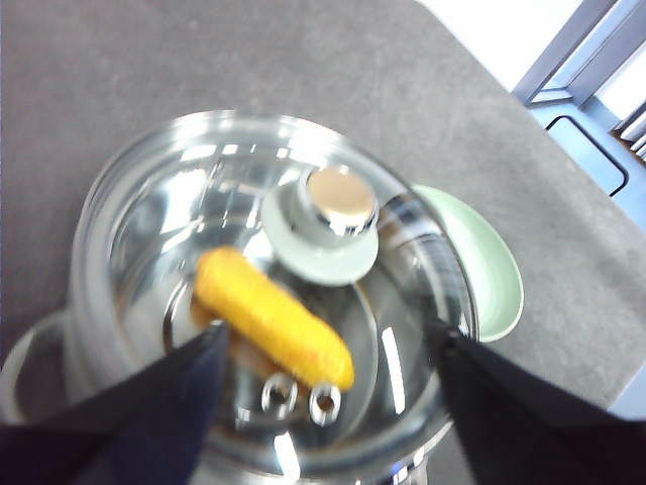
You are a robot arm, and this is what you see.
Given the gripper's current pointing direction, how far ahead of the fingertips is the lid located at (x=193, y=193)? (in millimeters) 184 millimeters
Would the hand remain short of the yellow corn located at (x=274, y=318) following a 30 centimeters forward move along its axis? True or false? false
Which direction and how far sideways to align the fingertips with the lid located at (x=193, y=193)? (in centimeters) left 9.2 centimeters
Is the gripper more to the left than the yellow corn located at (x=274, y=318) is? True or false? false
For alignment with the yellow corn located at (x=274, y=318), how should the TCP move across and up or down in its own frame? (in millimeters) left 35 millimeters / down 72 millimeters
